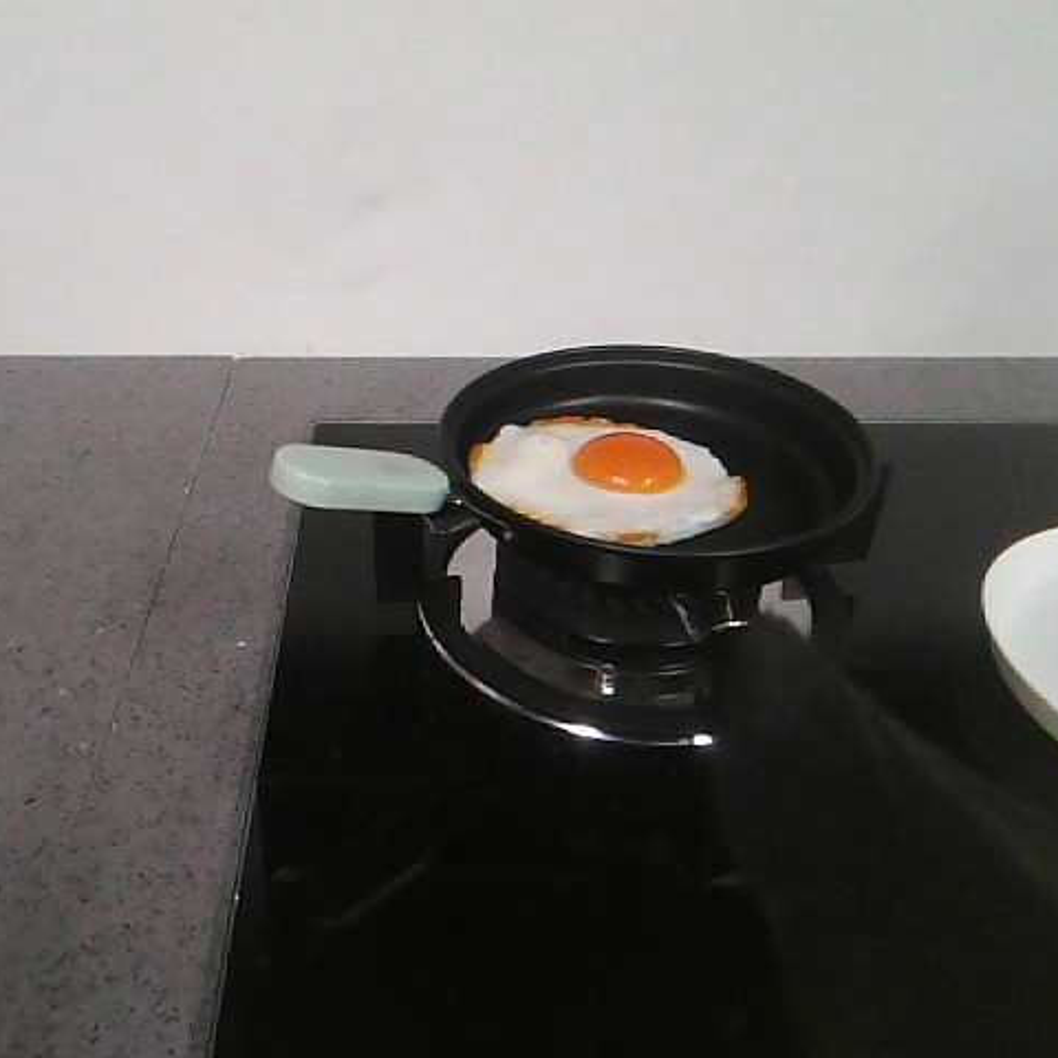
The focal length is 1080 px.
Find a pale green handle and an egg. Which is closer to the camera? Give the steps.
Pale green handle: at (320, 474), depth ~ 35.5 cm
Egg: at (624, 483), depth ~ 42.3 cm
Comparison: 35.5 < 42.3
Closer to the camera: pale green handle
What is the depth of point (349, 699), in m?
0.427
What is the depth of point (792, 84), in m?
0.614
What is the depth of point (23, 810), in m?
0.384
